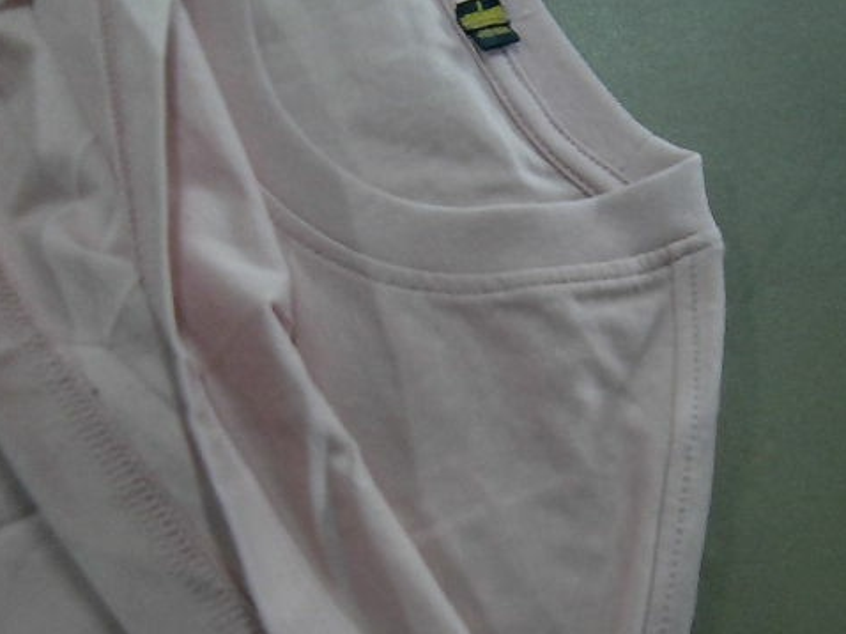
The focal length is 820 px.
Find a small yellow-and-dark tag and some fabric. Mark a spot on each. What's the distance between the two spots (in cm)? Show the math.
Small yellow-and-dark tag: pixel (482, 15), depth ≈ 21.2 cm
Fabric: pixel (344, 293), depth ≈ 19.1 cm
Difference in the image plane ≈ 8.0 cm
Depth difference = 21.2 - 19.1 = 2.1 cm
Total distance = sqrt(difference in the image plane^2 + depth difference^2) = sqrt(8.0^2 + 2.1^2) = 8.3 cm
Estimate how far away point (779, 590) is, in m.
0.170
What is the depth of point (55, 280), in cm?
18.6
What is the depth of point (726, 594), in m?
0.169
